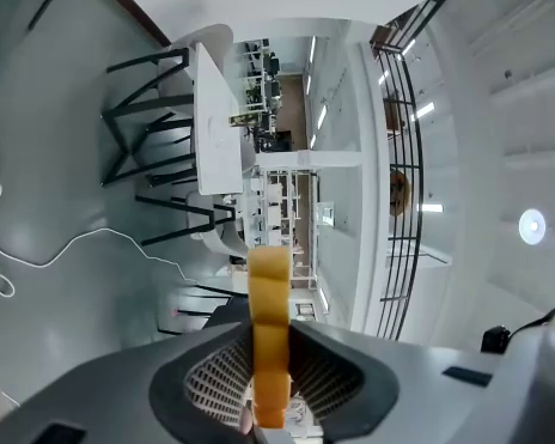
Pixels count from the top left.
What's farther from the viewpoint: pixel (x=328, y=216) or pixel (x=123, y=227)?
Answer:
Pixel (x=328, y=216).
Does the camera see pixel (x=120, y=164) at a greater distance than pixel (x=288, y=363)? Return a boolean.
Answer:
True
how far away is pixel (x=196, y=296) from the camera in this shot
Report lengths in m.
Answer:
1.86 m.
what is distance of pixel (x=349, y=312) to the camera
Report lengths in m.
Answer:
3.35 m.
